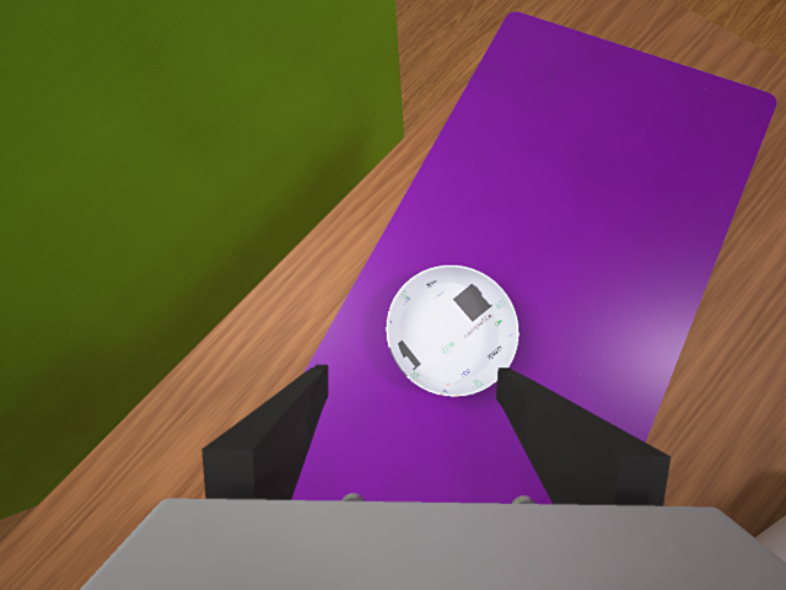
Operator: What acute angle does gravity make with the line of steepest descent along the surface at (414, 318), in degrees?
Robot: About 90 degrees.
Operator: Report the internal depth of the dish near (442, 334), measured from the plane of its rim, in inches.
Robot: About 0.9 inches.
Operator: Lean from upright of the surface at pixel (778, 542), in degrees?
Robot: About 2 degrees.
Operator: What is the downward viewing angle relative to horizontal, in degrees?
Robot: About 78 degrees.
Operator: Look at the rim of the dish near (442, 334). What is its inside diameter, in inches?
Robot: About 4.3 inches.
